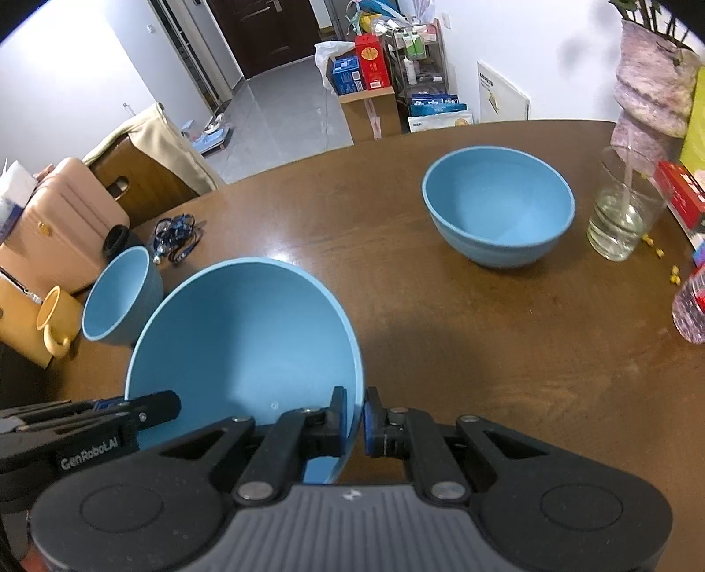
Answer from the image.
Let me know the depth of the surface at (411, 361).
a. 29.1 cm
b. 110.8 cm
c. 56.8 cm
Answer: a
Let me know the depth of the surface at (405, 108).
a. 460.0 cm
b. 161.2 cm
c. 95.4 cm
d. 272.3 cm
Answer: b
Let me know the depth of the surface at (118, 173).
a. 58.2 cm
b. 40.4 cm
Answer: a
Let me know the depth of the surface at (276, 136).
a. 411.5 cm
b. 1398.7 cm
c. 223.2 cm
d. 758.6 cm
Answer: c
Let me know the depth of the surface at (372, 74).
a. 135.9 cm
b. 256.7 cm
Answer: a
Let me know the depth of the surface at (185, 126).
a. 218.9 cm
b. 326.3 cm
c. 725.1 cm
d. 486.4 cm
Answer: a
